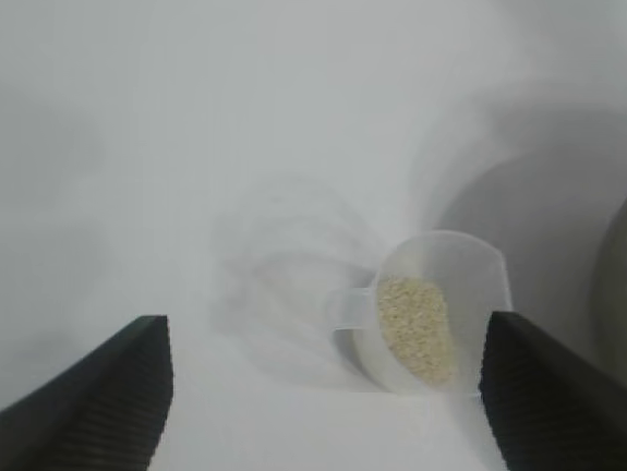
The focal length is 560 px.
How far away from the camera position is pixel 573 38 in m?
0.401

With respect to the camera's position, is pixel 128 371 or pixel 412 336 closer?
pixel 128 371

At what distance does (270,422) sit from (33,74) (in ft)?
0.785

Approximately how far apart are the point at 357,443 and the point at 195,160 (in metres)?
0.181

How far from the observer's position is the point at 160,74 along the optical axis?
34.3cm

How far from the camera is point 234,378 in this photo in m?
0.297

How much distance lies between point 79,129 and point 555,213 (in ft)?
0.966

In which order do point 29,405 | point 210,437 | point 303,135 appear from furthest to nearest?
point 303,135 → point 210,437 → point 29,405

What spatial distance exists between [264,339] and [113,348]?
20.9cm

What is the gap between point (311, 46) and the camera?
36.7 centimetres

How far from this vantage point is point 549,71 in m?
0.389

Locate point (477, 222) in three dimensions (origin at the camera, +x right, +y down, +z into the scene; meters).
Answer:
(0.102, -0.008, 0.345)

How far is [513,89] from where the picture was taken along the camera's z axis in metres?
0.380

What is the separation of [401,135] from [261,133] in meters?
0.090

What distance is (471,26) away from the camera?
1.286 ft

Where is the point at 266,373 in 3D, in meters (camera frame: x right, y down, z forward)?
(-0.025, 0.073, 0.300)

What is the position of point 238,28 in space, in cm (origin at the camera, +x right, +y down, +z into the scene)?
(-4.9, -13.4, 36.2)

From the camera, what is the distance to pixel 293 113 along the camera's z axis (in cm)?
35.0

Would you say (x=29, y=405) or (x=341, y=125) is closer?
(x=29, y=405)

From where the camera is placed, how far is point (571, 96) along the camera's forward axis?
0.384m

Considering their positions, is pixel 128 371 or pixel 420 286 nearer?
pixel 128 371

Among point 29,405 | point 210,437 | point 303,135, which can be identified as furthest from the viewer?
point 303,135

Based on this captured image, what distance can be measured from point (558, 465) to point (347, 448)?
0.221 m
